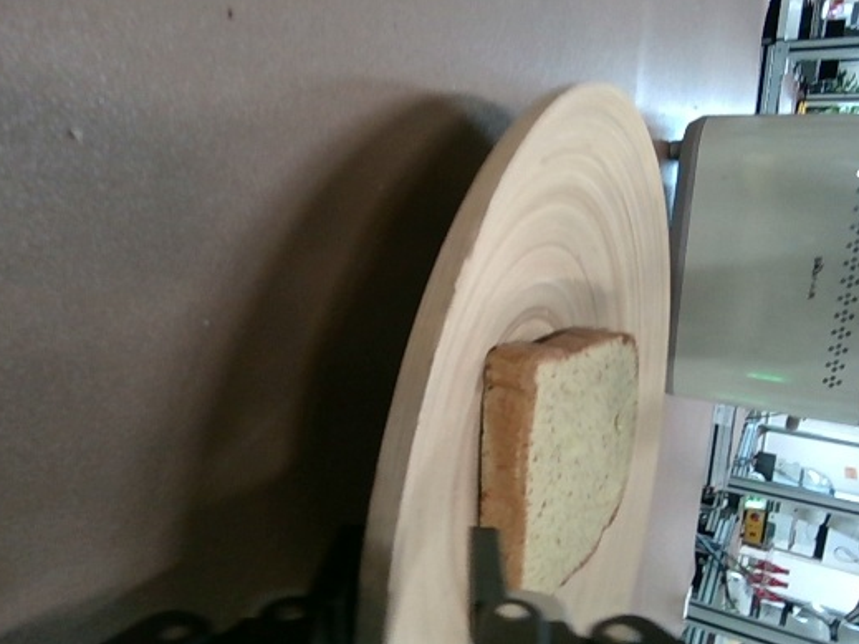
From the wrist camera, does the bread show up left or right of the gripper?
Right

Is moving up or moving down in the wrist cam view what aims the gripper at the bread?
Up

If the gripper moves 3.6 centimeters in the direction it points, is it still short of the bread, or not? Return a boolean.
True

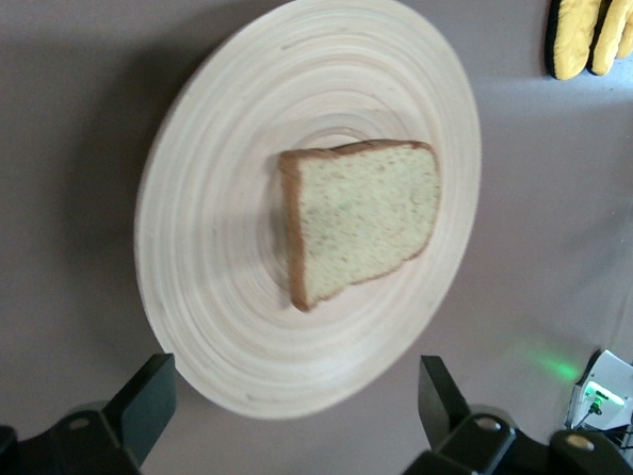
From the wrist camera, does the bread near (360, 200) show up left or right of the gripper?
Right

Is moving up or moving down in the wrist cam view what aims the gripper at the bread near (360, 200)?
Up

If the gripper moves 30 centimeters in the direction it points, is it still short of the plate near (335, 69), or not? Return a boolean.
False

